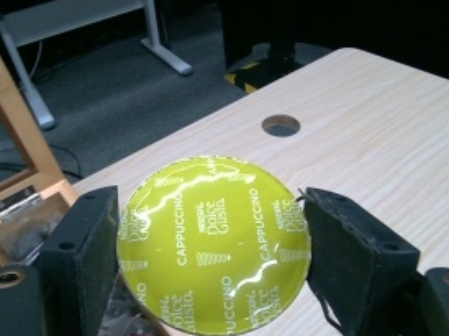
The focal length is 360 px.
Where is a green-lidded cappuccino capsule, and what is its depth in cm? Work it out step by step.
Pixel: (213, 236)
Edge pixels: (118, 246), (308, 246)
Size in the image = 308 - 118 = 190 px
Physical size ≈ 4.5 cm
Depth = focal length × physical size / size in the image = 360 × 4.5 / 190 = 8.5 cm
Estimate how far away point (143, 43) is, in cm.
217.5
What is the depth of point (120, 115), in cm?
170.1
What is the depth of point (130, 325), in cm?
24.4
